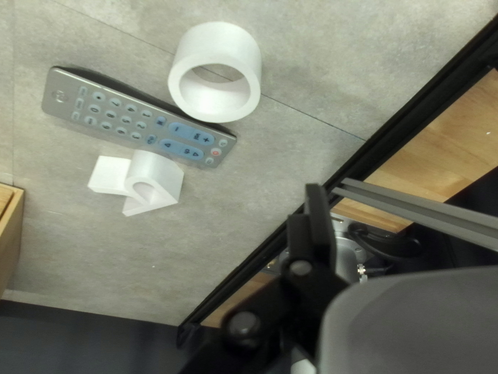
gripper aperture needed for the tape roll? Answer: around 6.3 centimeters
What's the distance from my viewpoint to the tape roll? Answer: around 24.7 centimeters
